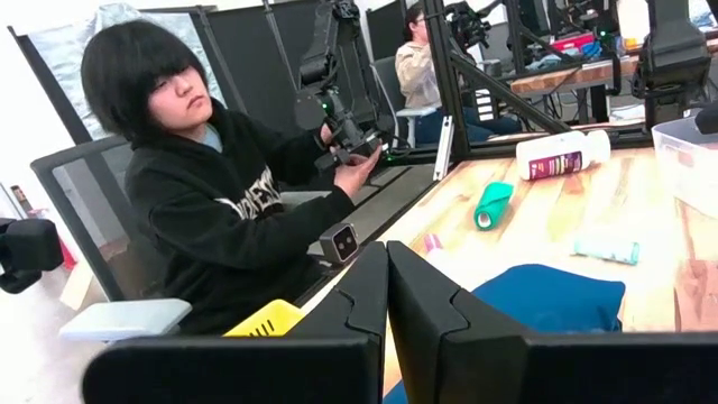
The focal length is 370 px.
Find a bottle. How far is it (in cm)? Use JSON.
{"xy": [557, 155], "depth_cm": 58.9}
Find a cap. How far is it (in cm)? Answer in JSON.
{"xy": [599, 141], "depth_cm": 57.8}
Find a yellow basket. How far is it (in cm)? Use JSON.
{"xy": [277, 315], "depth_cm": 36.5}
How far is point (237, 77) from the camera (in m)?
2.600
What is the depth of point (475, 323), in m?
0.061
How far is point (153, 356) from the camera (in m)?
0.033
